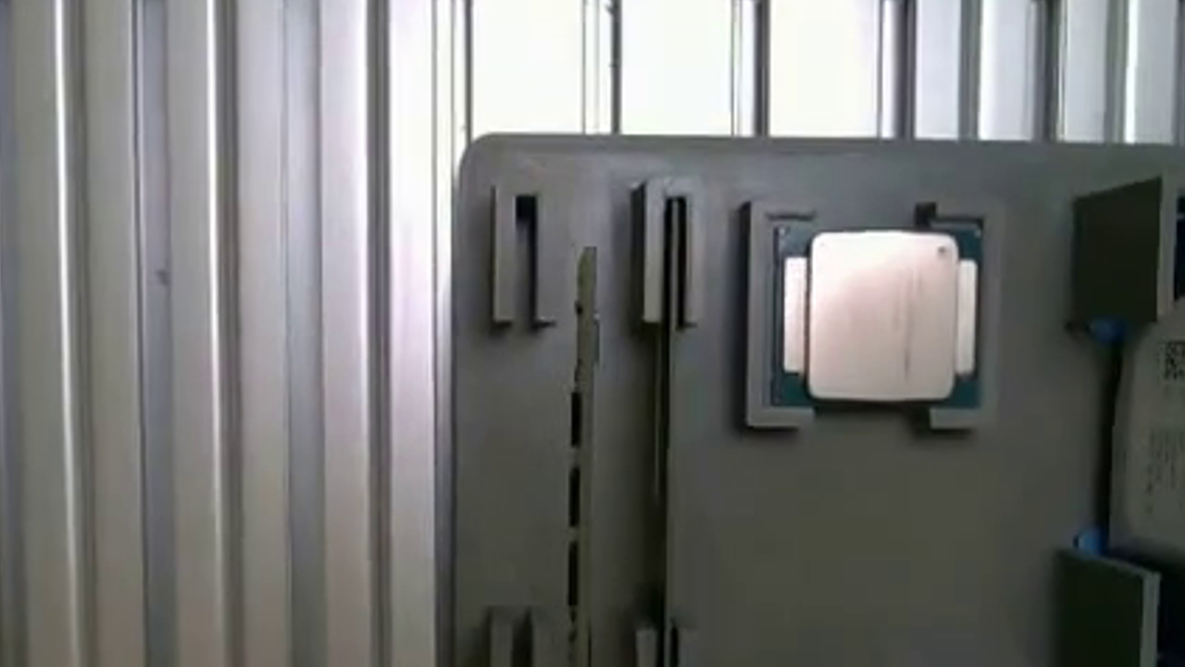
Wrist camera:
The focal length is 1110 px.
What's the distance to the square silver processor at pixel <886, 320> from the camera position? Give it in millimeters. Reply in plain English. Seen from the camera, the square silver processor at pixel <886, 320> lies at a depth of 274mm.
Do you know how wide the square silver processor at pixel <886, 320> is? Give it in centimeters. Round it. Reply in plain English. For the square silver processor at pixel <886, 320>, the width is 4cm.
